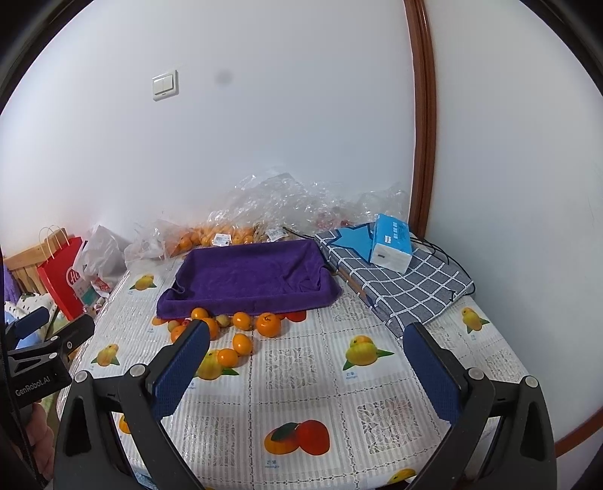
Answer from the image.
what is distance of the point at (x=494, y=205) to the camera The depth is 421 millimetres.
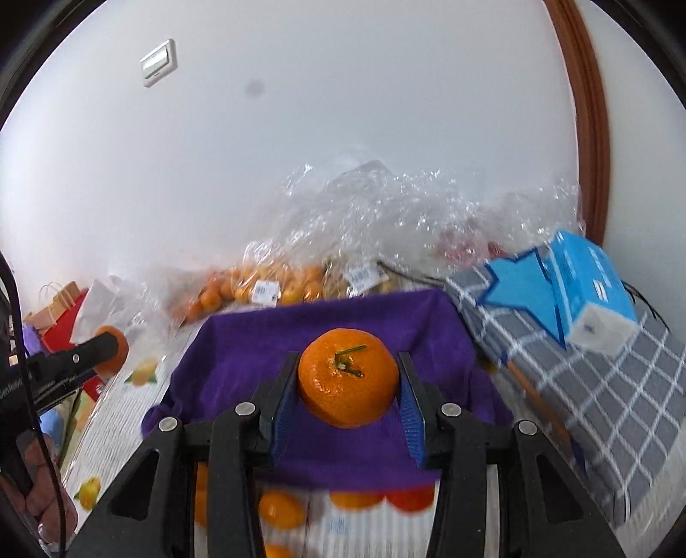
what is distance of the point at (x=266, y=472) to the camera The depth is 165 millimetres.
